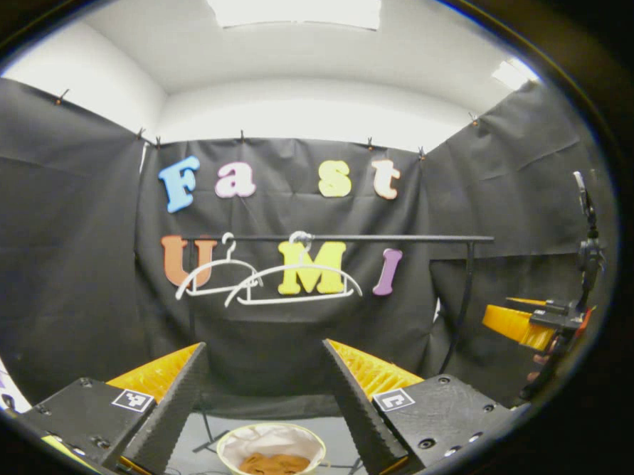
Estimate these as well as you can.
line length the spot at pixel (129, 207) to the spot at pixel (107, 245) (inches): 11.4
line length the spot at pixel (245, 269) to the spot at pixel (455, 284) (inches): 42.2
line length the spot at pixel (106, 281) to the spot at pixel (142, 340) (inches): 17.5
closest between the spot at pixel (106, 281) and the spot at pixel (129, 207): spot at pixel (106, 281)
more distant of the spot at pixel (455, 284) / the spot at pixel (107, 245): spot at pixel (455, 284)
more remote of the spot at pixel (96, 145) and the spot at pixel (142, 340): spot at pixel (142, 340)
